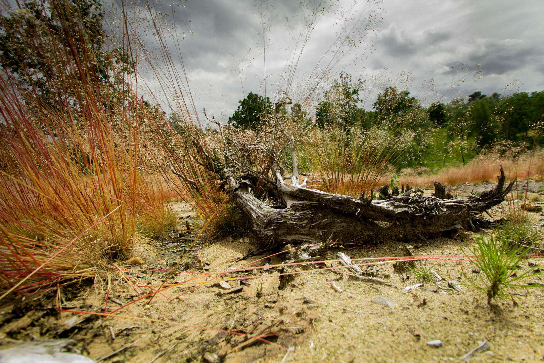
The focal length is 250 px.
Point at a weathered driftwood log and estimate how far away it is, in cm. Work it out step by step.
Pixel: (330, 207)
Edges: (173, 171), (486, 226)
Size in pixels = sqrt((486 - 173)^2 + (226 - 171)^2) = 318 px
True size ≈ 120.4 cm
Depth = focal length * true size / size in pixels = 250 * 120.4 / 318 = 94.7 cm
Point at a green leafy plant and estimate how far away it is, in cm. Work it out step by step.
Pixel: (496, 264)
Edges: (482, 237), (505, 294)
Size in pixels = sqrt((505 - 482)^2 + (294 - 237)^2) = 61 px
True size ≈ 14.0 cm
Depth = focal length * true size / size in pixels = 250 * 14.0 / 61 = 57.4 cm
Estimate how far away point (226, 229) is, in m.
1.118
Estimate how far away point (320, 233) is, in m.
0.895
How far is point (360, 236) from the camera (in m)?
0.922
